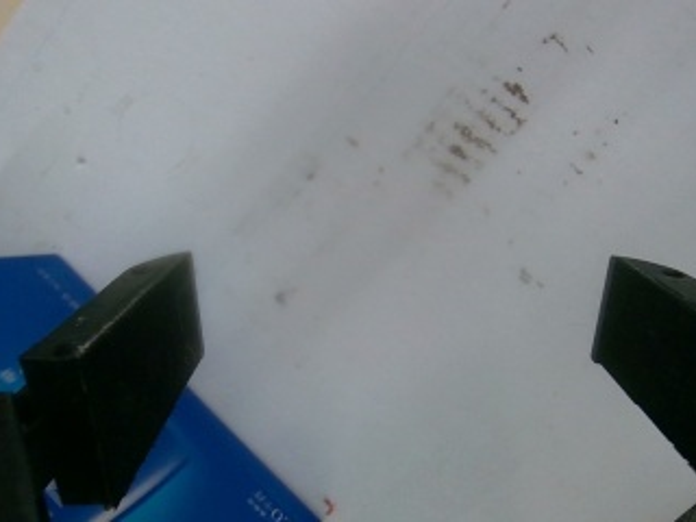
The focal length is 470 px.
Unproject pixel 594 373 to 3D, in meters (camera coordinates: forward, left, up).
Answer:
(0.267, -0.141, -0.064)

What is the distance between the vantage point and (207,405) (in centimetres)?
29.9

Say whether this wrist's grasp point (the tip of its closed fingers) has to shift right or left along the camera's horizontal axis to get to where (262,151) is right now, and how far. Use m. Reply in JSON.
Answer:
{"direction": "left", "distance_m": 0.061}

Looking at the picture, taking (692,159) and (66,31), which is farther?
(66,31)

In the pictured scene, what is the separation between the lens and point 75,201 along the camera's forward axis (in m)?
0.301

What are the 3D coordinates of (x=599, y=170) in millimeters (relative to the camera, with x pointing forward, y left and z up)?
(258, -138, 50)

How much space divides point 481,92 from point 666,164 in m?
0.107

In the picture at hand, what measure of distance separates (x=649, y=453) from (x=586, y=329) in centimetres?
8.1

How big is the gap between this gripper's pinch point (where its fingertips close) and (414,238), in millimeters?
164

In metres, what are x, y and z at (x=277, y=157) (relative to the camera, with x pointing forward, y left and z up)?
(0.281, 0.042, 0.061)

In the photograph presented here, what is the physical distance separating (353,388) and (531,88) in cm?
20.0

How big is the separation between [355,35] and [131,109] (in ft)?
0.472

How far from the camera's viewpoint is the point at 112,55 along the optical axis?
0.290 m

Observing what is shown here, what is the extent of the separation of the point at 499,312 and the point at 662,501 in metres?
0.144

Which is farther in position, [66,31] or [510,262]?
[66,31]

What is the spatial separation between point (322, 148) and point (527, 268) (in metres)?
0.136

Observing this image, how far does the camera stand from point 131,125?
29.2 centimetres

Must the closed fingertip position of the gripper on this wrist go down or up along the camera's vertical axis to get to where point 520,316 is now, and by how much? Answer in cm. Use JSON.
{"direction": "down", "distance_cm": 2.4}

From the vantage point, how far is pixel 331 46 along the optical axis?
0.890ft

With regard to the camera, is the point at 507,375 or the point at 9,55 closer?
the point at 507,375

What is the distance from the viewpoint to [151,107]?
28.9 cm

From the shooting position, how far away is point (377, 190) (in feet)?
0.900

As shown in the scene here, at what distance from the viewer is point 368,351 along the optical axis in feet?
0.929

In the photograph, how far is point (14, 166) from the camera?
12.00 inches

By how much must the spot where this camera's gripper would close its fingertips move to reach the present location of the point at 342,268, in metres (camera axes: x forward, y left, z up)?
(0.167, 0.013, 0.003)
